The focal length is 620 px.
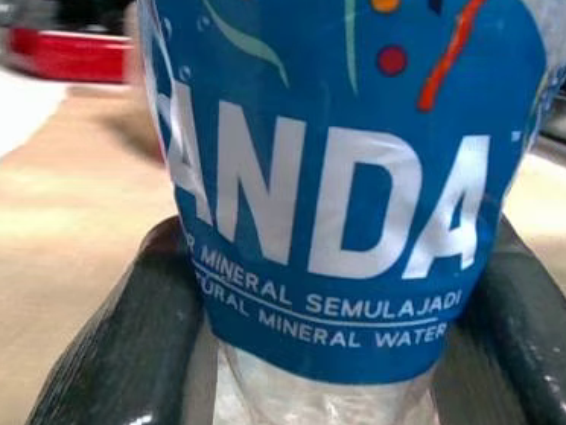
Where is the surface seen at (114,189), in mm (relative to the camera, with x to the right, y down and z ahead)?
(-79, -11, 290)

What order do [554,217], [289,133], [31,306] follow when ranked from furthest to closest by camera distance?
[554,217], [31,306], [289,133]

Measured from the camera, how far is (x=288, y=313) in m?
0.07

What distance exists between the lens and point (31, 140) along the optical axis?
35.2 cm

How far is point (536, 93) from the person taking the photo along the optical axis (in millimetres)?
61

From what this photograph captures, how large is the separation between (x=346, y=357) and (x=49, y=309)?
20.0 cm

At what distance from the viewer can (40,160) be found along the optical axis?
12.56 inches

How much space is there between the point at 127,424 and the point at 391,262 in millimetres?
29

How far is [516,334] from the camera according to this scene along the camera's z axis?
64 millimetres

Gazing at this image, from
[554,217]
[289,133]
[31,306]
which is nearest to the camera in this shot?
[289,133]

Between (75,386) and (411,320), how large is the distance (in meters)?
0.03

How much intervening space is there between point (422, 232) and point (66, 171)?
275mm

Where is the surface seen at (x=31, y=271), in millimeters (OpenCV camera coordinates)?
(-96, 22, 236)

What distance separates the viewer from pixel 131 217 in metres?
0.26

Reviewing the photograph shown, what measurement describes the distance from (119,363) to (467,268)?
0.04m

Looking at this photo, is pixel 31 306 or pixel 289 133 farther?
pixel 31 306

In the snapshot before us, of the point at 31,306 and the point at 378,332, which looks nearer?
the point at 378,332

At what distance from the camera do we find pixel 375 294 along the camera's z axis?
0.06 m

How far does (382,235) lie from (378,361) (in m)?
0.02

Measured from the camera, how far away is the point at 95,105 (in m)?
0.45

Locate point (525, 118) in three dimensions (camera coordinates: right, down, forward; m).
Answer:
(0.024, -0.009, 0.061)

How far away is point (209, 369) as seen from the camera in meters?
0.07
